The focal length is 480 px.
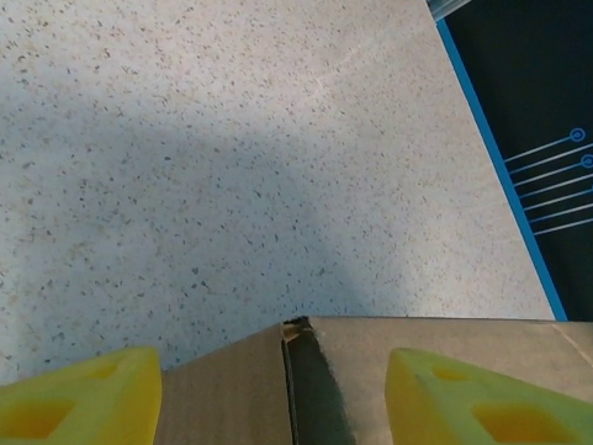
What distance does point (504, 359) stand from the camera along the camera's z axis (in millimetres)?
163

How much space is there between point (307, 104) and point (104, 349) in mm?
255

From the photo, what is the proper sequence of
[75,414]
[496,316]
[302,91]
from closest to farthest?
[75,414] < [302,91] < [496,316]

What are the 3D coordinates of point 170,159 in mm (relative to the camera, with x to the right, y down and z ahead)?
(-77, -38, 287)

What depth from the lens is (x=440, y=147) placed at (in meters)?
0.551

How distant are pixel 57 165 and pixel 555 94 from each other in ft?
2.074

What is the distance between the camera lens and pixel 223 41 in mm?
350

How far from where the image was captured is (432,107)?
1.859 ft

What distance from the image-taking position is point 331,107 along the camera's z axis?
0.423m

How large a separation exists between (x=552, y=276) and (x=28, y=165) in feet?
2.231

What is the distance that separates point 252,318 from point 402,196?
0.225 meters

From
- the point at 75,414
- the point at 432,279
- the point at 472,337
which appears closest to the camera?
the point at 75,414

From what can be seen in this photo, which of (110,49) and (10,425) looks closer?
(10,425)

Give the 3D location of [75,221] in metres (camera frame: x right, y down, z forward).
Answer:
(-0.112, -0.001, 0.236)

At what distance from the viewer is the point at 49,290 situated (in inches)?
8.63

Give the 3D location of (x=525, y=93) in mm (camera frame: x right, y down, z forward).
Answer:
(313, -178, 664)

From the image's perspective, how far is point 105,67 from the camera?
27.2 cm

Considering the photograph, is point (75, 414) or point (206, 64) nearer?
point (75, 414)

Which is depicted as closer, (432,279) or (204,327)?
(204,327)

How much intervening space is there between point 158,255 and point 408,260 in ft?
0.818

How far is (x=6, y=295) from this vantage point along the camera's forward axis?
0.675 ft

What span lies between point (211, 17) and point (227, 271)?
0.628 ft

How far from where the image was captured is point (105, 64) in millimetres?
272
